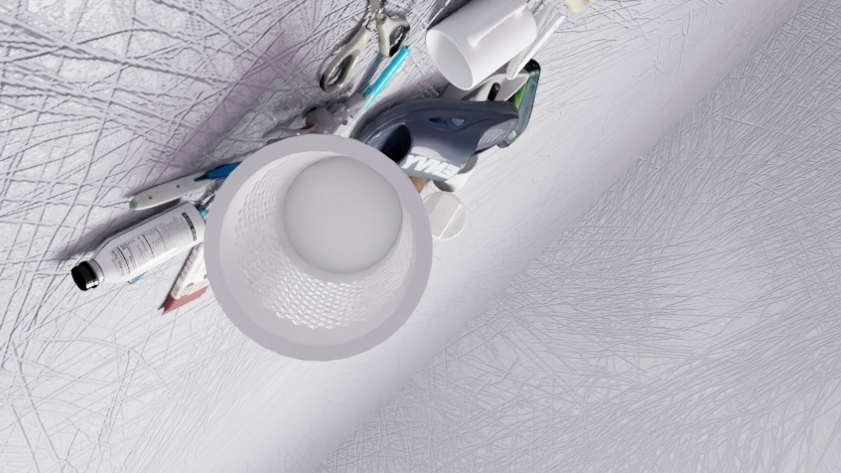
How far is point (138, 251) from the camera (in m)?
0.77
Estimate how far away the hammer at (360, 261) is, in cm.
129.0
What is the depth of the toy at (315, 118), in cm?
87.6
